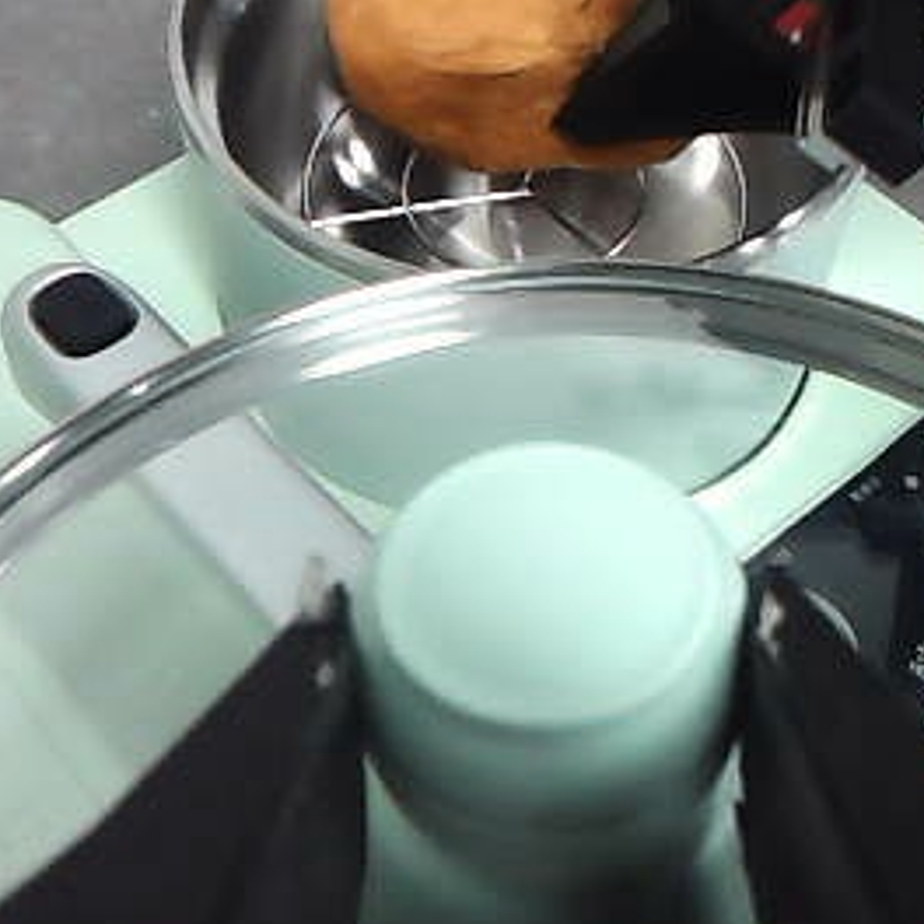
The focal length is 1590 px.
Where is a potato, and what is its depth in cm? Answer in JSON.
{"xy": [470, 33], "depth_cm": 34.0}
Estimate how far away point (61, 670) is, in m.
0.303
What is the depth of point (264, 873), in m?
0.083
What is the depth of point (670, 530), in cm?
11.8
